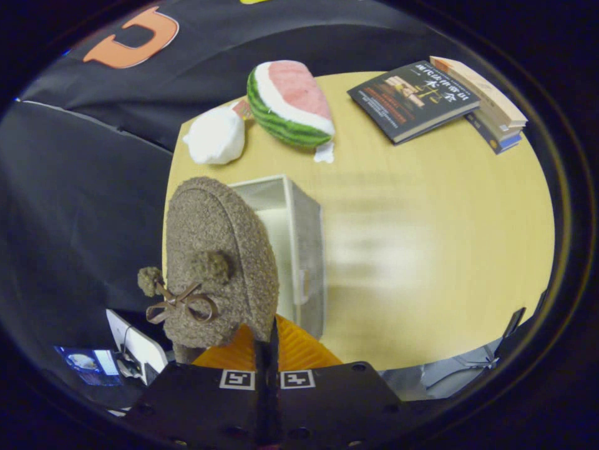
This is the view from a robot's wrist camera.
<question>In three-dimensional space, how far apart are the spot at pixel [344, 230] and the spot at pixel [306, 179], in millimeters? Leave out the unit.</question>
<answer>134</answer>
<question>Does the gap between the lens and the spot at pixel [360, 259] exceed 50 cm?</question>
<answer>no</answer>
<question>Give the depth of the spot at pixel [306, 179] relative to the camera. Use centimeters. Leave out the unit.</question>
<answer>38.2</answer>
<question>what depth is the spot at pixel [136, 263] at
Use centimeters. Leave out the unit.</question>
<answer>73.7</answer>
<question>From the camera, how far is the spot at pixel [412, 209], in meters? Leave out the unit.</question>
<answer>0.315</answer>
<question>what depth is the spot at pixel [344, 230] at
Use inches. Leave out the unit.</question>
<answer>13.6</answer>
